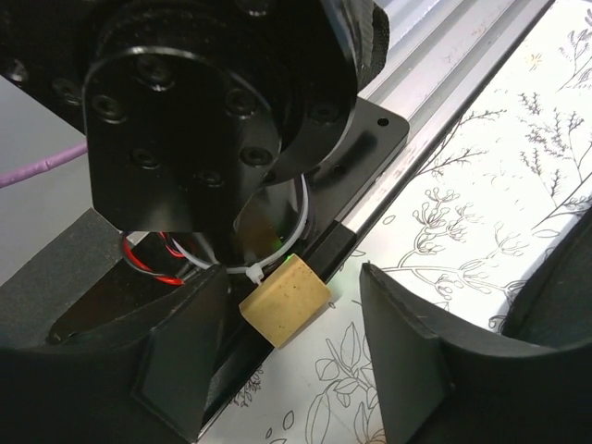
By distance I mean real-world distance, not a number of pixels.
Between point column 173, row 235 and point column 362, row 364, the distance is 91 mm.
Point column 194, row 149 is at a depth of 74 mm.
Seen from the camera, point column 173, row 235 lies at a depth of 145 mm.
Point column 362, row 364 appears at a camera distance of 144 mm.
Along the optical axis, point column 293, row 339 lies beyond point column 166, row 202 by 61 mm.
